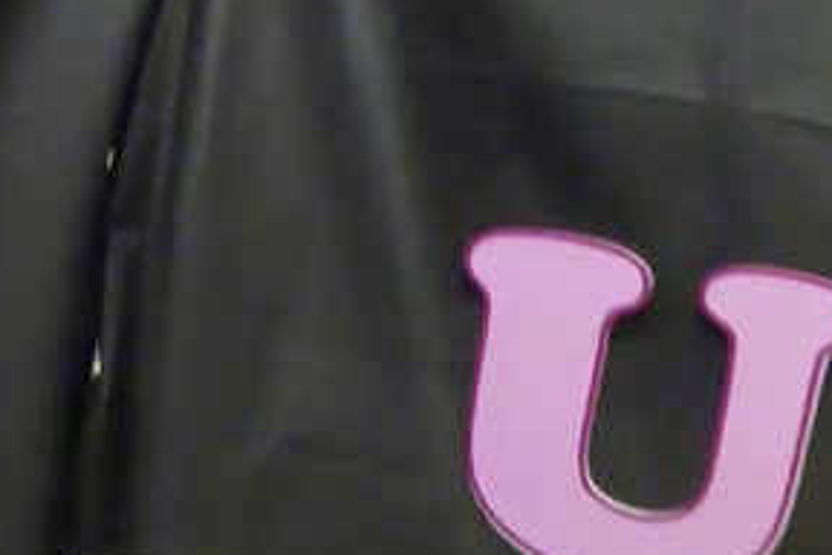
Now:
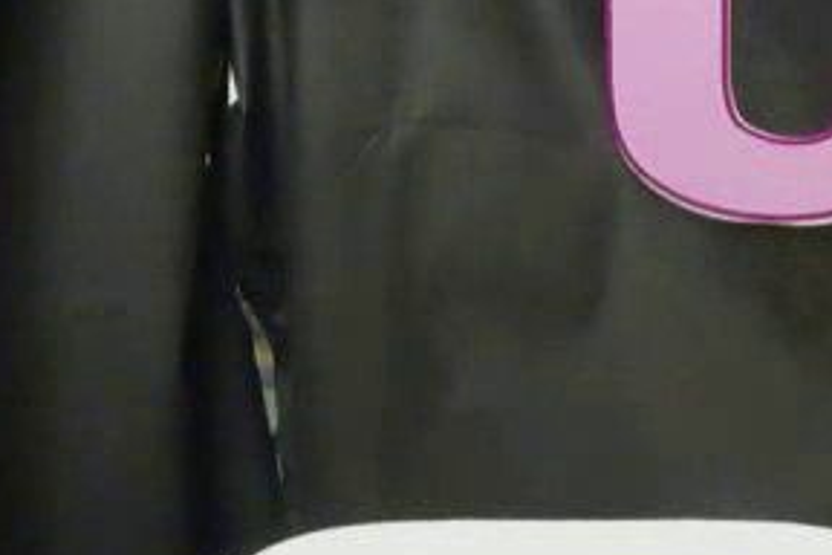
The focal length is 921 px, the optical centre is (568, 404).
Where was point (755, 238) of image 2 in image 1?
out of view
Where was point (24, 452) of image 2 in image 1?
out of view
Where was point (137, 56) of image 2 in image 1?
[4, 330]
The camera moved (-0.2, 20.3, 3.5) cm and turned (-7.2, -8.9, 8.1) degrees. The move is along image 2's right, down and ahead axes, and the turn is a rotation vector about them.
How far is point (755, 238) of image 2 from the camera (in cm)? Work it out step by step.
In image 1: out of view, so can't triangulate
Depth: about 64.5 cm
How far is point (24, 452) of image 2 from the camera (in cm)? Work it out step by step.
In image 1: out of view, so can't triangulate
Depth: about 56.0 cm
